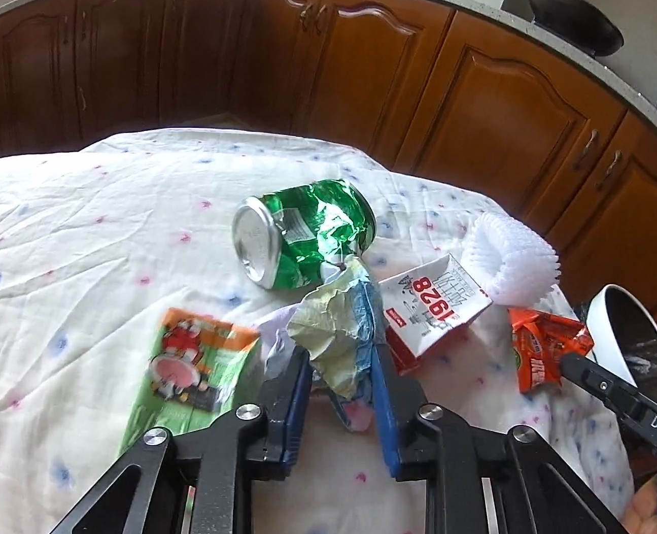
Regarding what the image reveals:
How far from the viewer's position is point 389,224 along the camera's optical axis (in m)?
0.245

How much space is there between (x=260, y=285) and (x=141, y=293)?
0.232 feet

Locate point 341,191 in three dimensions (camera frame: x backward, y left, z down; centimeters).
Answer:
(-19.1, -0.8, -4.7)

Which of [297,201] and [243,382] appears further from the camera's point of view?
[297,201]

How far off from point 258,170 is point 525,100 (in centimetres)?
59.7

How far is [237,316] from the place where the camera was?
6.39 inches

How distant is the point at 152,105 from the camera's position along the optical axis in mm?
968

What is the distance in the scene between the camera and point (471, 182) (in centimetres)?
68.6

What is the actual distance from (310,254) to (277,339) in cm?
5.6

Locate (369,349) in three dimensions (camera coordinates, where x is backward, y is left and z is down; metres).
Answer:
(-0.115, -0.015, 0.031)

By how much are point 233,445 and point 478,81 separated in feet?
2.487

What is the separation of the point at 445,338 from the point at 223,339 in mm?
111

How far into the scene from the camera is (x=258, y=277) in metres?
0.177

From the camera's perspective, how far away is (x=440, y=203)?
0.289m

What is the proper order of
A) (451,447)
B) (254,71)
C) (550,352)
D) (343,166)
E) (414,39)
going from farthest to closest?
(254,71), (414,39), (343,166), (550,352), (451,447)

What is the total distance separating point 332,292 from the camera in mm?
122

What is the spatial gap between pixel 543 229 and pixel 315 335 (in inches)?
27.55

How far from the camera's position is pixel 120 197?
0.650ft

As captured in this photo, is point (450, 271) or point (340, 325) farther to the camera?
point (450, 271)

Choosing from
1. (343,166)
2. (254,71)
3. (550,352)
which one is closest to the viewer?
(550,352)

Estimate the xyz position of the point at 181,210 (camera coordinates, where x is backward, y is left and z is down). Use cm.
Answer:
(-20.4, 10.5, -4.1)

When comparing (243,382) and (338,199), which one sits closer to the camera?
(243,382)

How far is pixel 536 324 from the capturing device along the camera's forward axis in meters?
0.158
